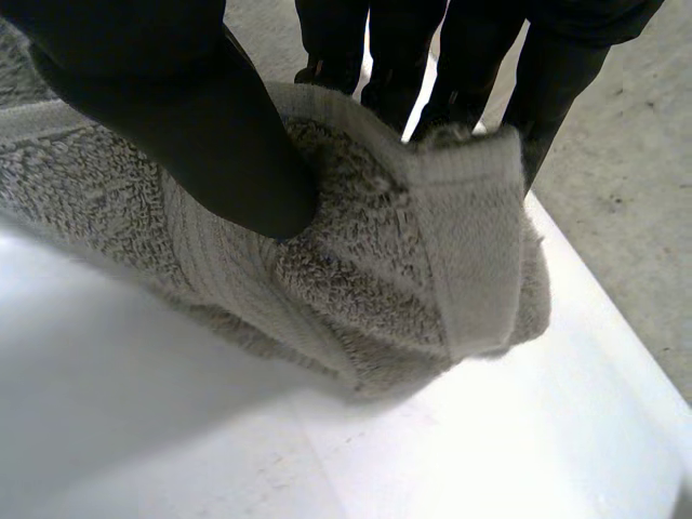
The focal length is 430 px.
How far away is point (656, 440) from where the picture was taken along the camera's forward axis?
37.5 centimetres

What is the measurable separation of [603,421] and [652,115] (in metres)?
0.393

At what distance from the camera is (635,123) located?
0.523m

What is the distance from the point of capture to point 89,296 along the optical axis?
134 mm

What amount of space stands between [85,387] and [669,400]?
0.586 m

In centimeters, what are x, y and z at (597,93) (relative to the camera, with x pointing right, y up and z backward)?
(32.9, 21.0, -54.4)

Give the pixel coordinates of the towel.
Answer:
(369, 270)

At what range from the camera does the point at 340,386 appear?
0.177 metres

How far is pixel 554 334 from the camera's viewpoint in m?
0.355

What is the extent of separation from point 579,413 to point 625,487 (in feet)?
0.170

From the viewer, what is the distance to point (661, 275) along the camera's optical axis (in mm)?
525

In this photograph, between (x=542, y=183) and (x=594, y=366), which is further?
(x=542, y=183)

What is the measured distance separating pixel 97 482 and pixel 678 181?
0.627 m

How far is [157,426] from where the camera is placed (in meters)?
0.125

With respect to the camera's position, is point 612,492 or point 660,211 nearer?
point 612,492

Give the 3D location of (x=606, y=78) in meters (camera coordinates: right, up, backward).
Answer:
(0.335, 0.226, -0.536)

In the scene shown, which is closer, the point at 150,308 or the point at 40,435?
the point at 40,435

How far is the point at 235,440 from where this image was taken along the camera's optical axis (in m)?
0.137
